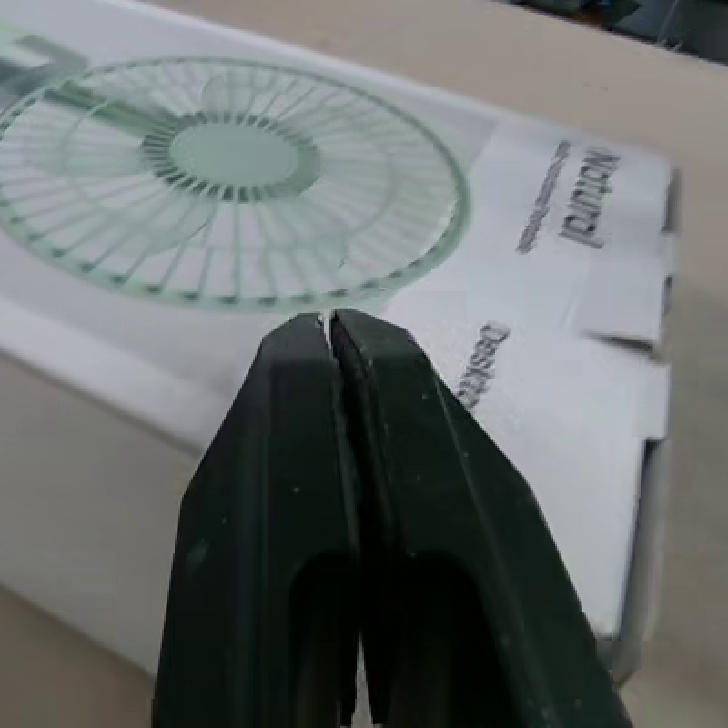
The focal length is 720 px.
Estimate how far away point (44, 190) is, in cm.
14.9
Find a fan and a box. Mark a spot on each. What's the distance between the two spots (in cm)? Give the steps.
Fan: at (212, 182), depth: about 15.9 cm
Box: at (22, 208), depth: about 14.3 cm
Difference in the image plane: about 3.7 cm
Depth difference = 15.9 - 14.3 = 1.6 cm
Total distance = sqrt(difference in the image plane^2 + depth difference^2) = sqrt(3.7^2 + 1.6^2) = 4.0 cm
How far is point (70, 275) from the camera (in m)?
0.128
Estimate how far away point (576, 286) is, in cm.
14.6
